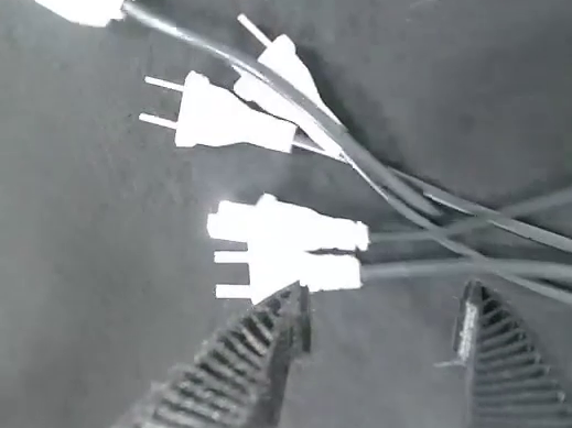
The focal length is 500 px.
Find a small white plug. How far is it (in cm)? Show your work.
Pixel: (214, 118)
Edge pixels: (216, 146), (219, 87)
Span in the image = sqrt((219 - 216)**2 + (146 - 87)**2) = 59 px
Real span ~ 2.1 cm
Depth = focal length * real span / span in the image = 500 * 2.1 / 59 = 17.8 cm
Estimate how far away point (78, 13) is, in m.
0.166
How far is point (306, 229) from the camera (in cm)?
16.9
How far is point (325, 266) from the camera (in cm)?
17.5
